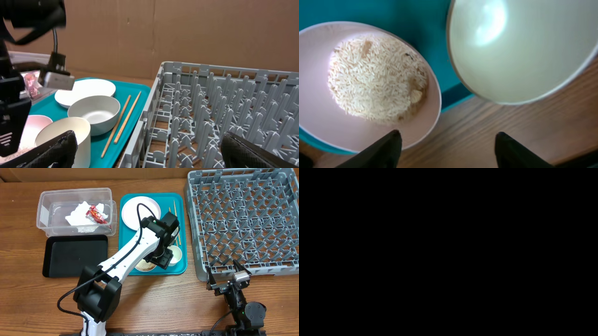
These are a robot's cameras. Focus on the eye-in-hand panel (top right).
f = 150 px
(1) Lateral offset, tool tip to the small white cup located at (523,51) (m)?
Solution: right by 0.053
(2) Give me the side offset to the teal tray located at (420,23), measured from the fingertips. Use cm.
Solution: left by 2.6
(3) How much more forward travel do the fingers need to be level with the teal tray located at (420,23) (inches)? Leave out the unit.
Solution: 3.1
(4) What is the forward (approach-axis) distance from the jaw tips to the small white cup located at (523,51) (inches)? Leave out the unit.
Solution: 1.4
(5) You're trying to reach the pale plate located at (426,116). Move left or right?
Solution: left
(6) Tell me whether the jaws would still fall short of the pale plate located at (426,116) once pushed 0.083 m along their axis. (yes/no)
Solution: No
